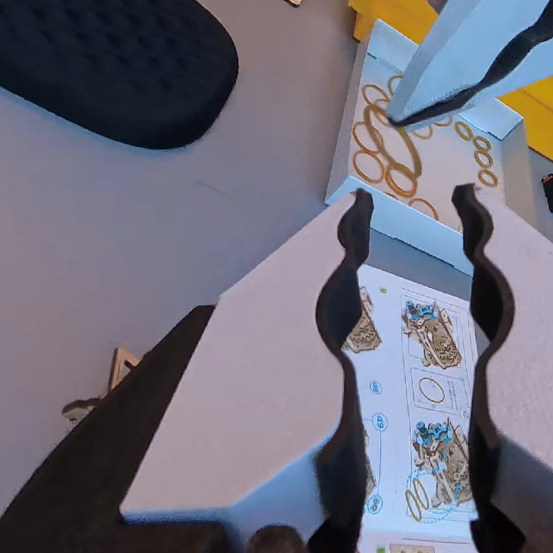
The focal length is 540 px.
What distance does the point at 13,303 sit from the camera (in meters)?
0.265

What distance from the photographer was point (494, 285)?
0.305 ft

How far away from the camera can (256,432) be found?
77 mm

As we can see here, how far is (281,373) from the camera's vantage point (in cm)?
8.5
